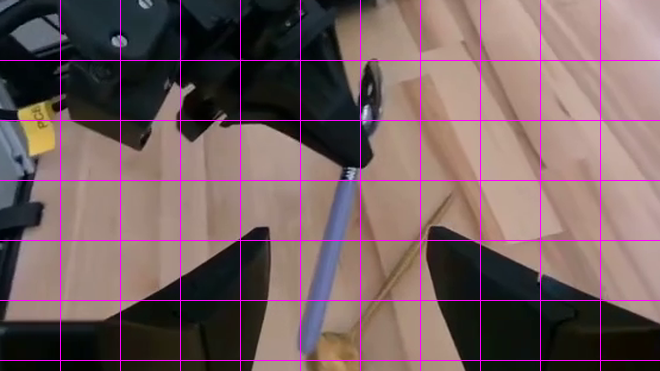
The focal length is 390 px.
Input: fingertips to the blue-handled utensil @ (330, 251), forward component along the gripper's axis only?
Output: 6.6 cm or so.
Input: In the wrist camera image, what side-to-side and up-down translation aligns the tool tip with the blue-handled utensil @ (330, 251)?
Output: Move the gripper 0.6 cm left and 4.5 cm down.
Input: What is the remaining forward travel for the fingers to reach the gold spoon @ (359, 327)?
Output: It's 12.3 cm.
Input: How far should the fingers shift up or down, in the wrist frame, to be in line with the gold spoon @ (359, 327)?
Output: Just 14.3 cm down.
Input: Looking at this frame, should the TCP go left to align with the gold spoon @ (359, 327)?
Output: no
